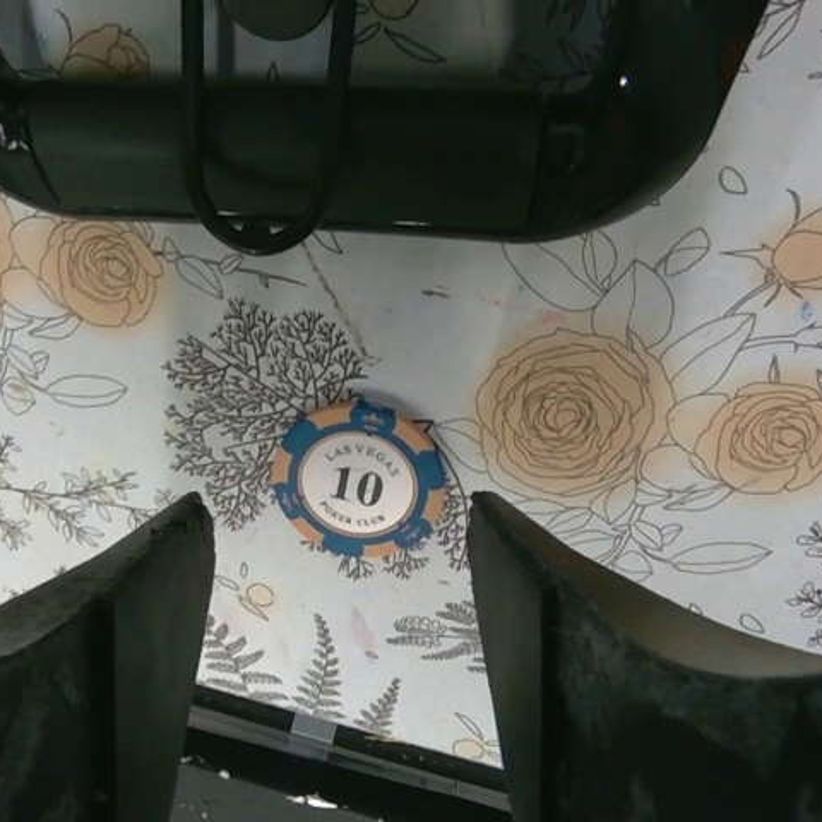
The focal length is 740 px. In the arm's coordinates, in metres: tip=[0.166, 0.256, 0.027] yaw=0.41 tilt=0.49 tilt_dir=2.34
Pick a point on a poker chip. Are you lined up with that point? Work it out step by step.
Poker chip: pixel (360, 480)
Going straight down, the gripper lands at: (359, 459)
Error right in the image ≈ 0.001 m
Error up in the image ≈ -0.006 m
Image right, in the arm's axes = (cos(yaw), sin(yaw)) = (cos(0.41), sin(0.41)) = (0.917, 0.399)
Image up, in the arm's axes = (-sin(yaw), cos(yaw)) = (-0.399, 0.917)
Move = error right · image right + error up · image up = 0.001 · (0.917, 0.399) + (-0.006) · (-0.399, 0.917) = (0.003, -0.005) m
Target = tip + move = (0.166, 0.256) + (0.003, -0.005) = (0.169, 0.251) m
Length of the move = √(0.003² + (-0.005)²) = 0.006 m
Lined up (within 0.02 m)? 0.006 < 0.02, so yes
